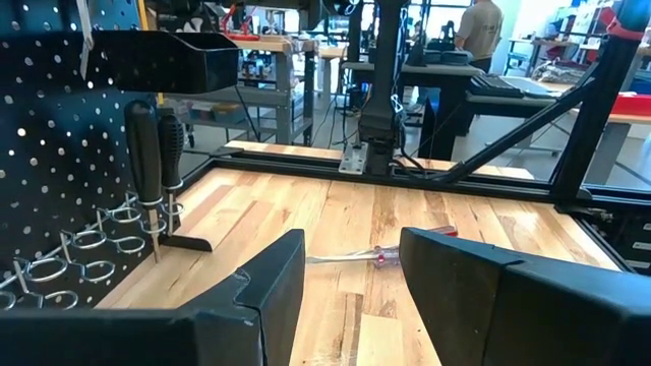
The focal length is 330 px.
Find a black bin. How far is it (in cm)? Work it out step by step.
Position in the image: (164, 55)
Edges: (161, 92), (164, 32)
Size in the image = sqrt((164 - 161)^2 + (92 - 32)^2) = 60 px
Physical size ≈ 5.3 cm
Depth = focal length * physical size / size in the image = 330 * 5.3 / 60 = 29.1 cm
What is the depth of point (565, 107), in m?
0.562
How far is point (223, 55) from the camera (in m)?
0.323
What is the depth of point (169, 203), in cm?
41.0
